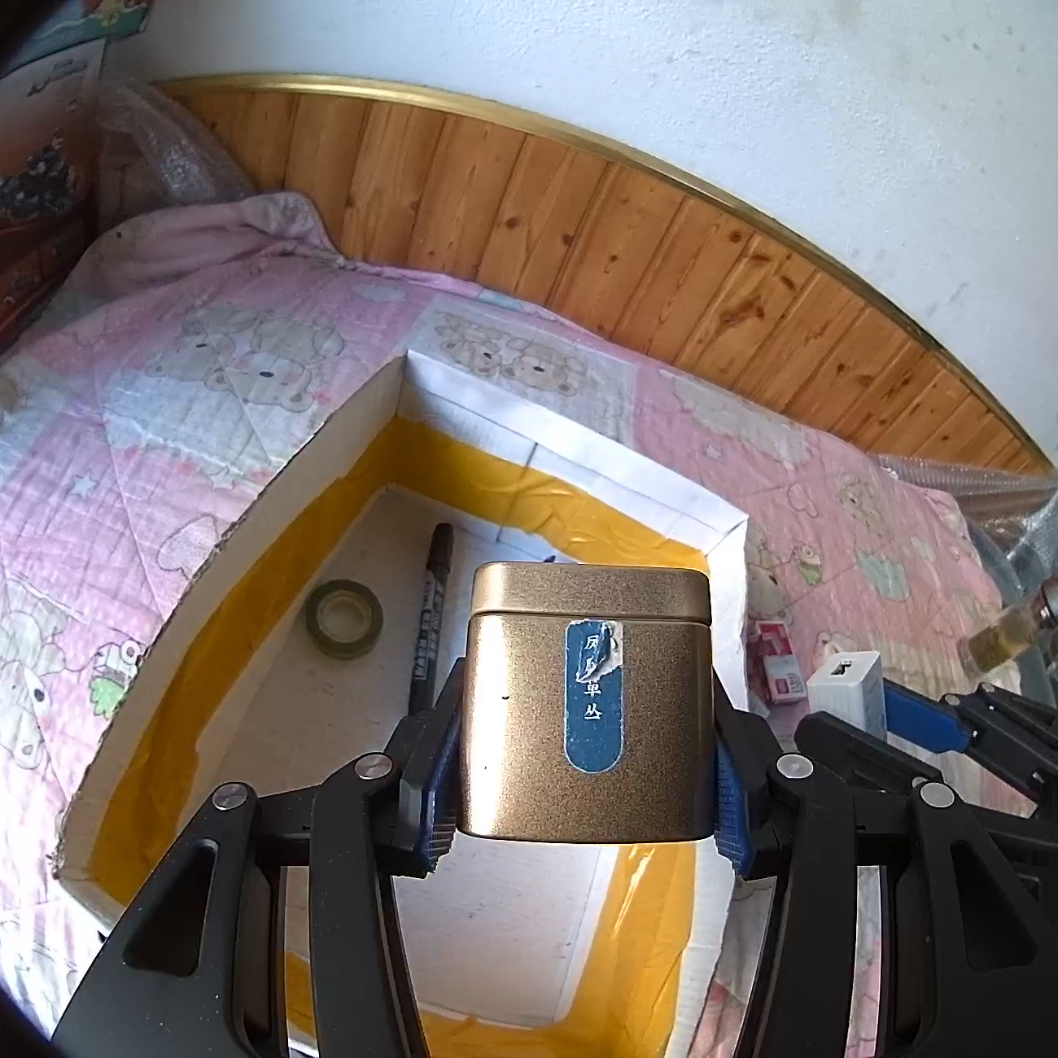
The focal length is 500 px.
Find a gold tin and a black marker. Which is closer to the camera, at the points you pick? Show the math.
Gold tin: at (587, 709), depth ~ 8.7 cm
Black marker: at (434, 619), depth ~ 28.8 cm
Comparison: 8.7 < 28.8
Answer: gold tin
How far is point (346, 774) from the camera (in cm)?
7.2
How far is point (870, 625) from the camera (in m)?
0.47
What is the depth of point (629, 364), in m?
0.57
